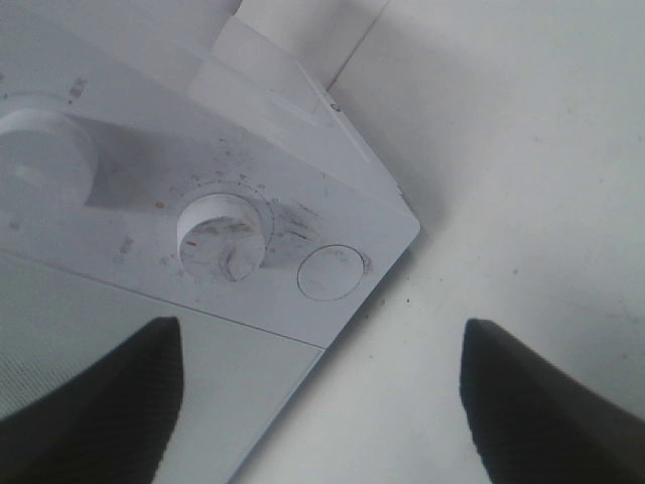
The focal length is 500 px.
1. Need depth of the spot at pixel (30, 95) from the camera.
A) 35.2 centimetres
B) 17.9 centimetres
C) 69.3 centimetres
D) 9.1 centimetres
B
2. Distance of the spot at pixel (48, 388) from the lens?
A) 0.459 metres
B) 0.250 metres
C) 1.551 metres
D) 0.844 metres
B
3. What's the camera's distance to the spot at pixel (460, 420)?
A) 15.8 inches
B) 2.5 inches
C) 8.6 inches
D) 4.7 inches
C
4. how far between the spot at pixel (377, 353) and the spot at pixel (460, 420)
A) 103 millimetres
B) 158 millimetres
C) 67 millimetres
C
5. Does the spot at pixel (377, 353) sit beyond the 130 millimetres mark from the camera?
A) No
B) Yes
B
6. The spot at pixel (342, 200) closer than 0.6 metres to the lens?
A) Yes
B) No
A
